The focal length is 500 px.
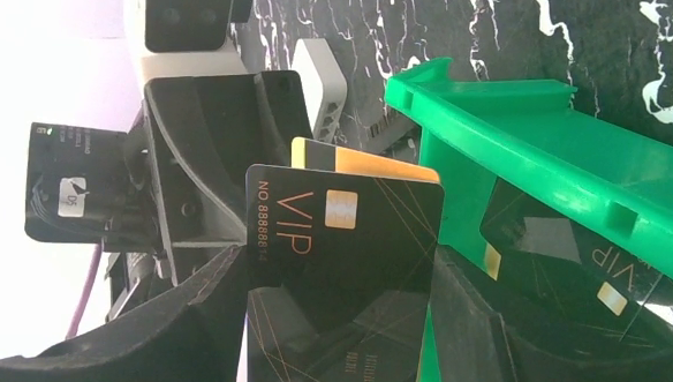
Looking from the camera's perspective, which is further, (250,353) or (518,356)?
(250,353)

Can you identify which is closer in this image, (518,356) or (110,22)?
(518,356)

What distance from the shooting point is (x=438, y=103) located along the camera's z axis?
0.159m

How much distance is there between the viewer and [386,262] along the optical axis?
138mm

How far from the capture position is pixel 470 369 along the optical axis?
9.8cm

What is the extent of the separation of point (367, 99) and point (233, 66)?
5.34 inches

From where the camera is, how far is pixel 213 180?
209mm

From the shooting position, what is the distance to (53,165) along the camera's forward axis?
10.93 inches

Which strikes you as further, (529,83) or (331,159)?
(529,83)

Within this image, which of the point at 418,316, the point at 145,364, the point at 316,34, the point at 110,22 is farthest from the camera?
the point at 110,22

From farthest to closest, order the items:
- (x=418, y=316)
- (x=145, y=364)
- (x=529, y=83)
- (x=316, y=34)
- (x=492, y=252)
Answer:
(x=316, y=34) → (x=492, y=252) → (x=529, y=83) → (x=418, y=316) → (x=145, y=364)

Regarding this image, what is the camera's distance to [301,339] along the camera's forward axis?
0.146 meters

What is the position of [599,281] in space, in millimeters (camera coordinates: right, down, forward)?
(102, 35, 190)

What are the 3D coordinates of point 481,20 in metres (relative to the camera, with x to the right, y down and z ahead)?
(0.073, -0.086, 0.249)

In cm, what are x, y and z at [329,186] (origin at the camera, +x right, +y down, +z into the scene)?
(-0.2, -0.1, 13.4)

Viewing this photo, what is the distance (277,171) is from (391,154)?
224 millimetres

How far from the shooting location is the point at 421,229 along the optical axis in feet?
0.443

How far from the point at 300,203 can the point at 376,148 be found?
0.729 ft

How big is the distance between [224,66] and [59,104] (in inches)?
31.42

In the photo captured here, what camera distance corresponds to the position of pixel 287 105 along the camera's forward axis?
9.82 inches

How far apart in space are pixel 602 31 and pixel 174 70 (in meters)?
0.193

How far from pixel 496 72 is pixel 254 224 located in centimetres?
16.1

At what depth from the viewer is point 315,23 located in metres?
0.449
